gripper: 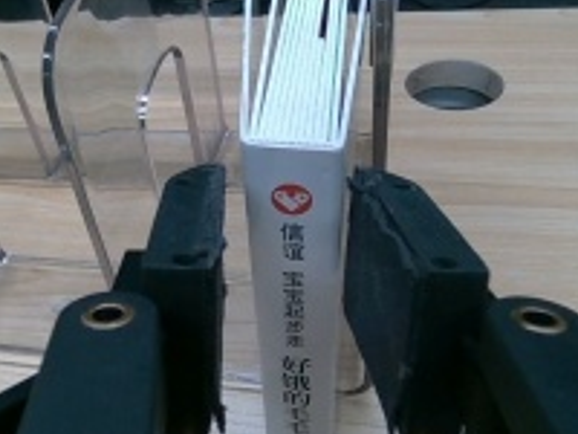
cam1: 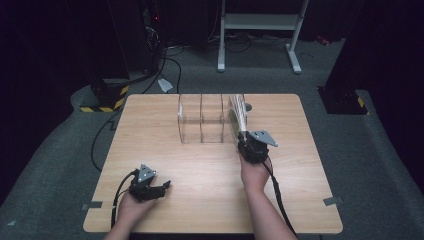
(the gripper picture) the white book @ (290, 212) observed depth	98mm
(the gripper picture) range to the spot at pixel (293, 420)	151mm
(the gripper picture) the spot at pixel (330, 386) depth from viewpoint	136mm
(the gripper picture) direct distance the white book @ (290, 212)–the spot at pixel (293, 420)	72mm
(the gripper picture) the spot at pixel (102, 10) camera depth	174mm
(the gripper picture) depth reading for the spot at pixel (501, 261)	250mm
